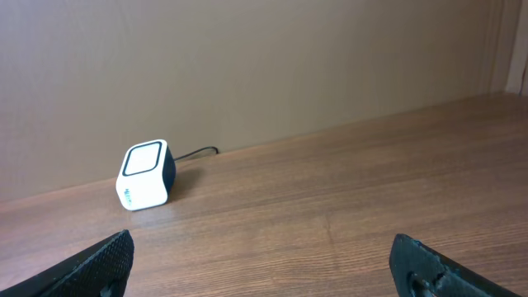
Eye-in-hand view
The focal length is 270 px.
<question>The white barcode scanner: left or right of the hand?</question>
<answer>The white barcode scanner? left.</answer>
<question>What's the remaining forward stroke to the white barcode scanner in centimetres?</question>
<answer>34.6 centimetres or so.</answer>
